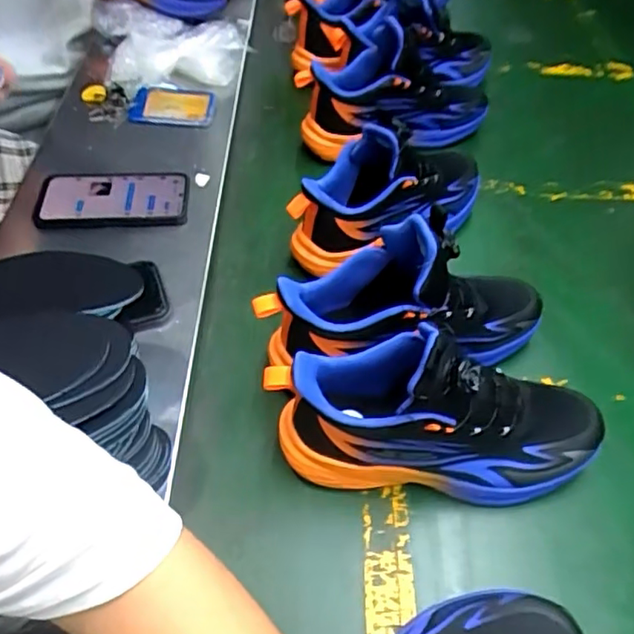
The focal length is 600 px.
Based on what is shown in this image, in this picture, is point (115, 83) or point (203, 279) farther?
point (115, 83)

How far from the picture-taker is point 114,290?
468mm

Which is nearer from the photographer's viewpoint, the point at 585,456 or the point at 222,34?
the point at 585,456

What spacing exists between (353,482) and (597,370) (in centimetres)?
28.9

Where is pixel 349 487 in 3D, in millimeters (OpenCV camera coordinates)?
(27, 144, 502)

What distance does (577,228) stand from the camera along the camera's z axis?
2.433 feet

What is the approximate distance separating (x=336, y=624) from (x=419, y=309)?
0.825ft

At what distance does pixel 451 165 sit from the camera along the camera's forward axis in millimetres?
720

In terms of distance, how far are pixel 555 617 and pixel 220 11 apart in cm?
98.5

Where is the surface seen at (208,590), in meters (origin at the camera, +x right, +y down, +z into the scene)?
(-0.046, 0.117, 0.254)

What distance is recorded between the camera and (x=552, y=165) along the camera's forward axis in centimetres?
91.6

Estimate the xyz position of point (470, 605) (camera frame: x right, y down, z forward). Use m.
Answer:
(0.107, 0.202, 0.416)

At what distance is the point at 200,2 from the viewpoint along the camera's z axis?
97.5cm

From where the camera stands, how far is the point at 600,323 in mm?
647

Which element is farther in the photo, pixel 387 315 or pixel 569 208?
pixel 569 208

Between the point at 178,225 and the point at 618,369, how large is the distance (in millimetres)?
501

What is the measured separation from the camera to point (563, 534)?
1.610ft

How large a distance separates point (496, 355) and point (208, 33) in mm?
697

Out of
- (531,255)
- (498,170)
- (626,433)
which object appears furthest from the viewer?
(498,170)

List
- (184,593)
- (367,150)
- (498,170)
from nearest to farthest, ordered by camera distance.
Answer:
(184,593) → (367,150) → (498,170)

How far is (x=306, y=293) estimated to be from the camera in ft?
1.771

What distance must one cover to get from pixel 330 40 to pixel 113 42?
357 mm

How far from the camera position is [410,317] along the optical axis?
19.36 inches
